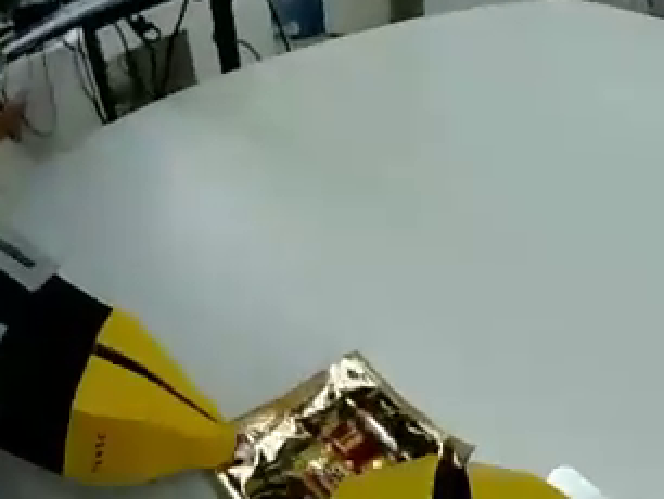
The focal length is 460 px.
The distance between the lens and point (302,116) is 345 millimetres.
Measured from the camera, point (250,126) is 347 millimetres away.
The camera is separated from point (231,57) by 709 millimetres.
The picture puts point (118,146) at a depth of 375 millimetres.
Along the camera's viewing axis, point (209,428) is 125 millimetres out.
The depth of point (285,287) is 195 millimetres.
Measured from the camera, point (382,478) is 93 millimetres away.
